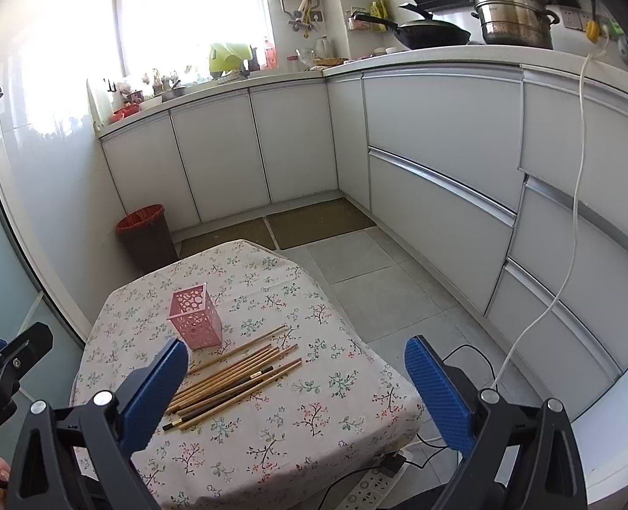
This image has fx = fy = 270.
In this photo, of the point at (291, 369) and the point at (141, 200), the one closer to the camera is the point at (291, 369).
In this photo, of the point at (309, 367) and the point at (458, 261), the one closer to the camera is the point at (309, 367).
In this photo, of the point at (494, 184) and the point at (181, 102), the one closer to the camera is the point at (494, 184).
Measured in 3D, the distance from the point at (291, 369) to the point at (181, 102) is 49 inches.
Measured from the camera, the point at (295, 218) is 56 inches away.
